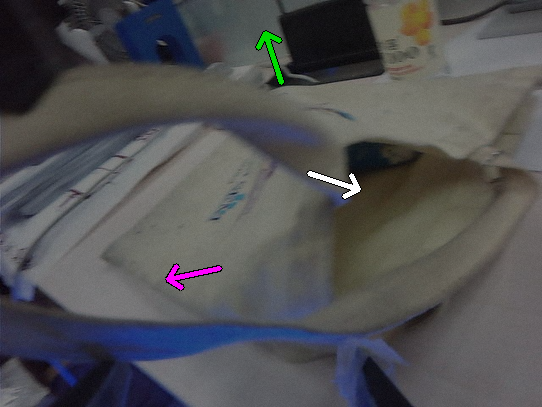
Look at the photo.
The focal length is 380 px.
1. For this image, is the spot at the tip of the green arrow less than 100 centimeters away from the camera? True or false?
true
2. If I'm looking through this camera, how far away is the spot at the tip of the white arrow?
Depth: 34.2 centimeters.
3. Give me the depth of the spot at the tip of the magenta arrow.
The camera is 37.1 centimeters from the spot at the tip of the magenta arrow.
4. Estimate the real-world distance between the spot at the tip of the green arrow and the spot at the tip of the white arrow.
Somewhere around 57.1 centimeters.
